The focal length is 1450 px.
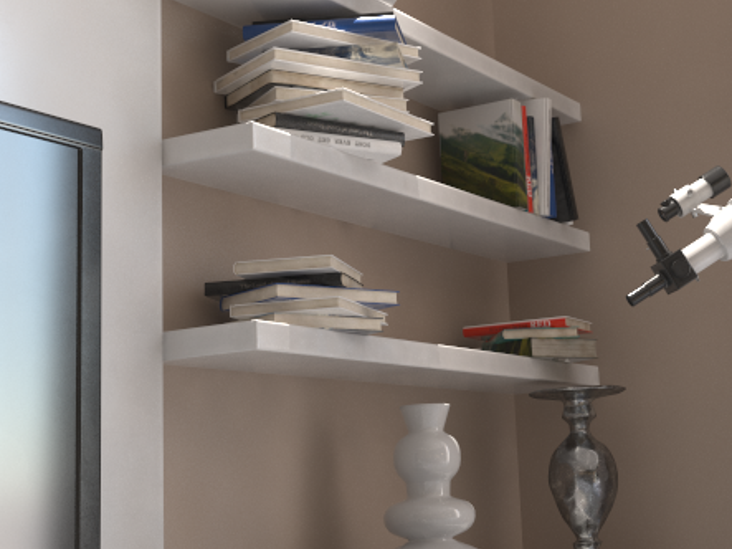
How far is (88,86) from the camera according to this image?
2361 millimetres

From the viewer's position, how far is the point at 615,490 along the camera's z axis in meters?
3.15

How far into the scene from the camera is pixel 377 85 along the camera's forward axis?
268cm

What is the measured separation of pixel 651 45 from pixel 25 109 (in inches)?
73.5

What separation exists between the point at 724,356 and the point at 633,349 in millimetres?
227

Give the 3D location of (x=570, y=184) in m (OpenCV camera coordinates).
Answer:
(0.48, -0.21, 3.35)

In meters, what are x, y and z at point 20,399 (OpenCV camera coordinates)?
(-0.45, 0.16, 1.98)

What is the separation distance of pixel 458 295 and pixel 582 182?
438 millimetres

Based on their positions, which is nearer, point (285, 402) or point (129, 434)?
point (129, 434)

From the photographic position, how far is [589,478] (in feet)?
10.2

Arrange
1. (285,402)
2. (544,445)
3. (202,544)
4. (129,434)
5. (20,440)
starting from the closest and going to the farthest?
(20,440)
(129,434)
(202,544)
(285,402)
(544,445)

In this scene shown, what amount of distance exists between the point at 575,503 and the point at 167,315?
3.49 ft

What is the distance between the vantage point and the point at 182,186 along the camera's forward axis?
2.60 meters

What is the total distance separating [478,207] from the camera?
119 inches

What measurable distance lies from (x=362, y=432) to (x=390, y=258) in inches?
15.6

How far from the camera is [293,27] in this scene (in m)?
2.54

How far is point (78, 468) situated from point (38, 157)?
1.41ft

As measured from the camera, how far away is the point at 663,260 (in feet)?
7.70

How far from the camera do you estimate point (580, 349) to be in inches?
127

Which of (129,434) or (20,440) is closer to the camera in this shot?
(20,440)

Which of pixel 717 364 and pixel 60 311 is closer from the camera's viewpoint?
pixel 60 311

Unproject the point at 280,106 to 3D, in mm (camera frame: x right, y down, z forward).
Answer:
(-149, -297, 2583)

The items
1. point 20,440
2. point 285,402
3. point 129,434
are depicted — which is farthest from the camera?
point 285,402
